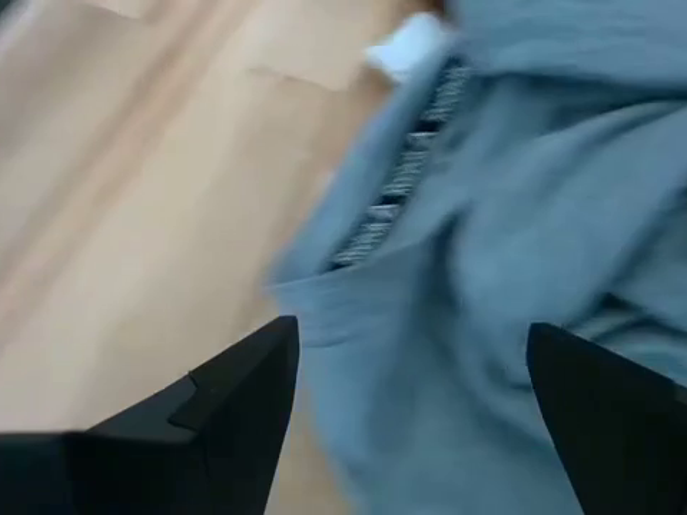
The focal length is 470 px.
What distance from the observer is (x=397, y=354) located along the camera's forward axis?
14.2 centimetres

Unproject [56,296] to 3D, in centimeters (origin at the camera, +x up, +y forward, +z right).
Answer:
(-1.3, 15.5, -9.3)

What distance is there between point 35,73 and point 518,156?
0.183 m

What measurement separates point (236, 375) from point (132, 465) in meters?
0.030

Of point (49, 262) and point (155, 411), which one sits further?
point (49, 262)

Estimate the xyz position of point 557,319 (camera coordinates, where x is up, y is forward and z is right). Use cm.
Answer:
(-1.6, 11.8, 5.6)

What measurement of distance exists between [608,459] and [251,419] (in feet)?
0.196

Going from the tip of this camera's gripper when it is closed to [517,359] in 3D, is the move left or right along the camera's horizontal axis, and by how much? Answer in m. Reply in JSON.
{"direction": "right", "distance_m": 0.029}

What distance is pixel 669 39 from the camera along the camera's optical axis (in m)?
0.132

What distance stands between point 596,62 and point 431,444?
0.123 m

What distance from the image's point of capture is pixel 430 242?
0.480 feet

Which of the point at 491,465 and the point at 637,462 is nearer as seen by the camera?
the point at 637,462

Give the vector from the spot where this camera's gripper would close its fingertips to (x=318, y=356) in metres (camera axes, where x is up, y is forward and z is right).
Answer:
(-0.011, 0.032, -0.025)

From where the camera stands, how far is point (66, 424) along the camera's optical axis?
0.142 meters

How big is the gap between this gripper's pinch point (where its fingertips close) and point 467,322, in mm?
32

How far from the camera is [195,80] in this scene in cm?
18.8

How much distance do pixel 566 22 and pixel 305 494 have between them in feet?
0.532

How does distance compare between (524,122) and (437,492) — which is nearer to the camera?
(437,492)

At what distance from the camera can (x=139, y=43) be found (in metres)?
0.194

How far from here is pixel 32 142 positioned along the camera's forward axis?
0.175 m

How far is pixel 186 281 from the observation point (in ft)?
0.521

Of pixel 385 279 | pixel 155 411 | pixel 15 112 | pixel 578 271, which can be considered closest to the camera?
pixel 155 411

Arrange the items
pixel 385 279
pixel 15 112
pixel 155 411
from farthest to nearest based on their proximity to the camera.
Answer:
pixel 15 112 > pixel 385 279 > pixel 155 411

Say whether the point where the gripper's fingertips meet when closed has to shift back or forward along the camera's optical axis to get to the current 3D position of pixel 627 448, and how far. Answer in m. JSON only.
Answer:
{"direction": "back", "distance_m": 0.039}

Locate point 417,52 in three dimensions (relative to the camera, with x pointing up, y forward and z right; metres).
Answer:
(0.086, 0.193, 0.031)

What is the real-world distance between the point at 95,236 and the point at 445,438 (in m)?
0.133

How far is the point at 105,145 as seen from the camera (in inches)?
6.93
